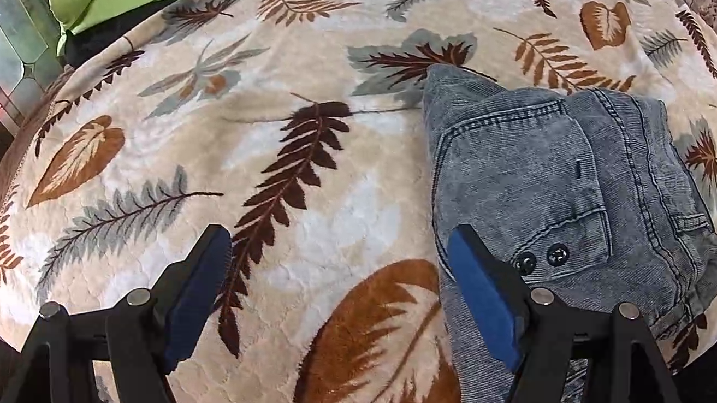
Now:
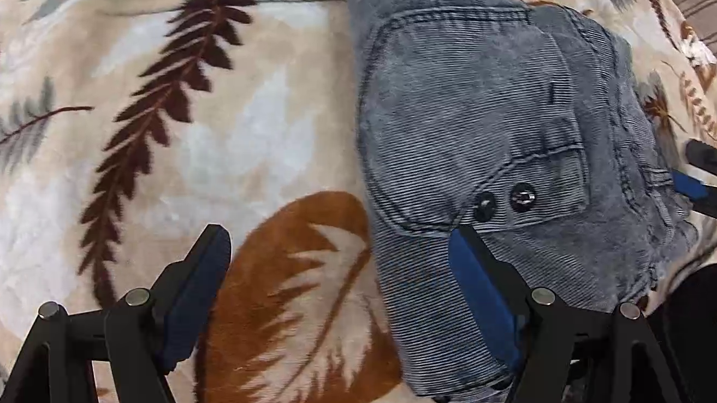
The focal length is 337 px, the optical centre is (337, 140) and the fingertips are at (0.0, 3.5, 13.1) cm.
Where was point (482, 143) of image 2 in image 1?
[522, 215]
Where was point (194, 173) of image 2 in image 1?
[309, 246]
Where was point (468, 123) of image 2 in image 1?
[510, 202]
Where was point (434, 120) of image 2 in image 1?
[485, 202]
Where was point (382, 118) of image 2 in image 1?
[448, 203]
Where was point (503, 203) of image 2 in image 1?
[541, 260]
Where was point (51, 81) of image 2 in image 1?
[183, 170]
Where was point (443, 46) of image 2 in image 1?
[491, 145]
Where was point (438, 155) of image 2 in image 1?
[488, 227]
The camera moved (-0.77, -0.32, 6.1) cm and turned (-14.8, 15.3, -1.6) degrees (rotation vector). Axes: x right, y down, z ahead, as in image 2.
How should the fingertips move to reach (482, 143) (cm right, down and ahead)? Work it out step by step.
Match in image 1: (522, 215)
Lens distortion: too large to triangulate
Estimated depth ≈ 14.2 cm
Right of the camera ≈ 6.6 cm
Down from the camera ≈ 0.1 cm
Offset = (right, down, depth) - fingertips = (6.6, 0.1, 14.2) - (0.0, 3.5, 13.1) = (6.6, -3.4, 1.1) cm
Would the fingertips close on that exact spot? no
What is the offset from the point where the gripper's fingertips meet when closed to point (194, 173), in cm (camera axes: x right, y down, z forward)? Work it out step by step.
Match in image 1: (309, 246)
Lens distortion: too large to triangulate
Estimated depth ≈ 16.2 cm
Right of the camera ≈ -7.4 cm
Down from the camera ≈ 1.7 cm
Offset = (right, down, depth) - fingertips = (-7.4, 1.7, 16.2) - (0.0, 3.5, 13.1) = (-7.4, -1.8, 3.1) cm
Would the fingertips close on that exact spot? no
